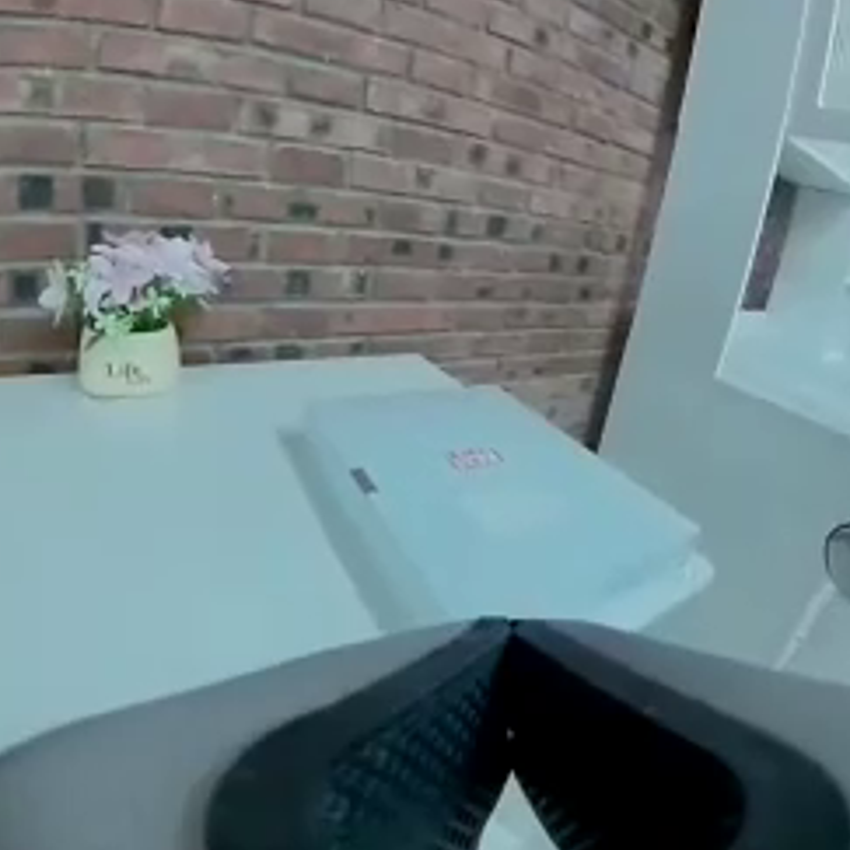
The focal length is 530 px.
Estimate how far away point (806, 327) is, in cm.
150.6
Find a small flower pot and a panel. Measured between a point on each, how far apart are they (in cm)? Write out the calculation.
Small flower pot: pixel (127, 323), depth ≈ 50.3 cm
Panel: pixel (494, 508), depth ≈ 40.1 cm
Difference in the image plane ≈ 42.8 cm
Depth difference = 50.3 − 40.1 = 10.2 cm
Total distance = √(difference in the image plane² + depth difference²) = √(42.8² + 10.2²) = 44.0 cm
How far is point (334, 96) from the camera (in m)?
0.68
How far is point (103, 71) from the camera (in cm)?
49.3
